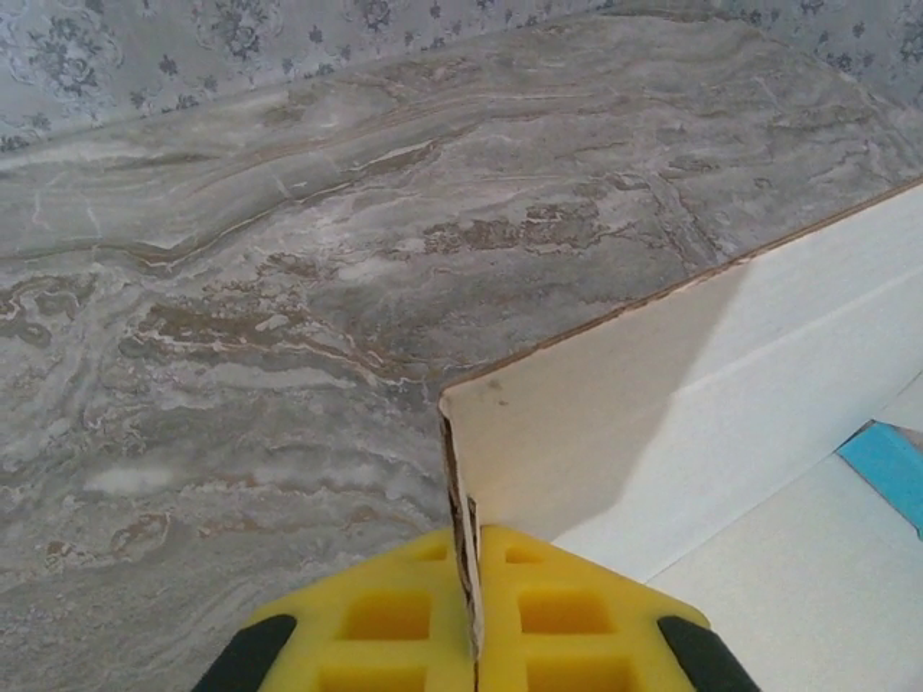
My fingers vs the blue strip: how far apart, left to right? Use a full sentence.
The arm's lateral step to align the jaws with the blue strip is 17.1 cm right.
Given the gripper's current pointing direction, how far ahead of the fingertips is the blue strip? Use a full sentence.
For the fingertips to be even with the blue strip, the arm must advance 12.6 cm.
